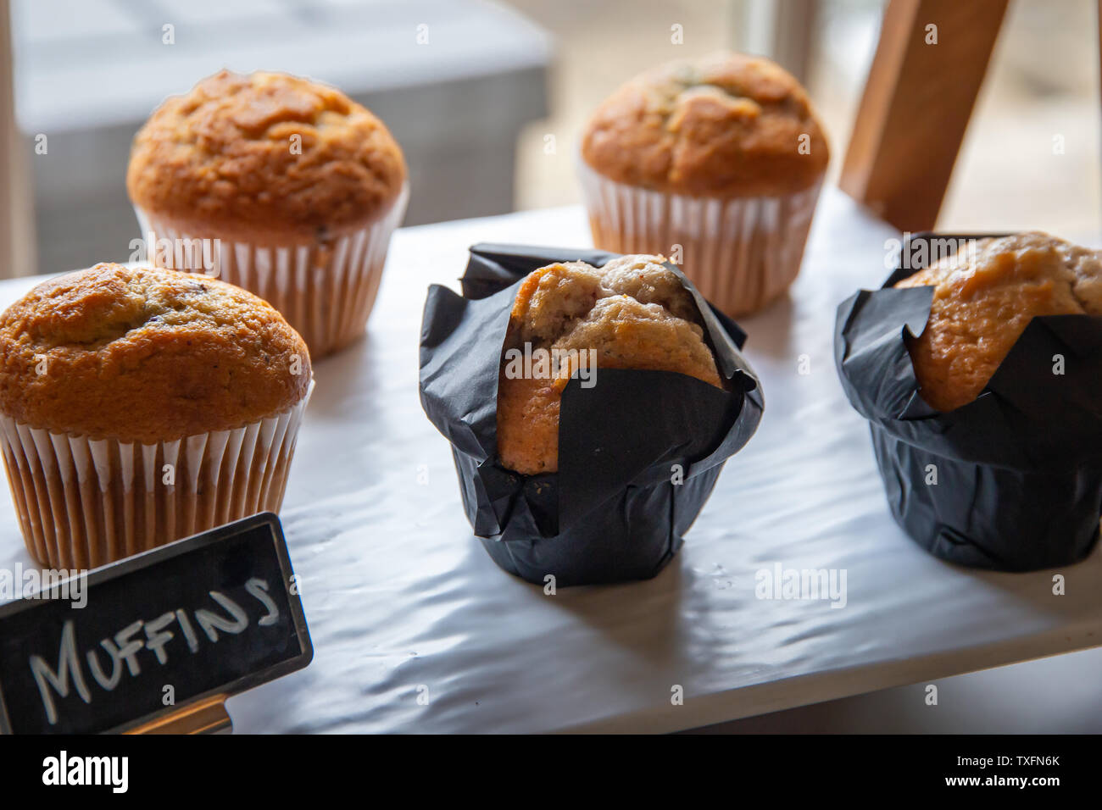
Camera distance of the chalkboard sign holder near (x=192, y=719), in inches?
About 15.0 in.
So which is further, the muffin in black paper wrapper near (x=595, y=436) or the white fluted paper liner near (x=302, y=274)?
the white fluted paper liner
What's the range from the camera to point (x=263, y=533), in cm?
Estimated at 38.4 cm.
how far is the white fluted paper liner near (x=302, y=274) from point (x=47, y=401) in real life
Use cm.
My estimate is 11.8 cm.
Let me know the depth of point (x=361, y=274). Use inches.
Somewhere near 20.4 in.
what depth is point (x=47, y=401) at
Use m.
Maybe 0.399 m.
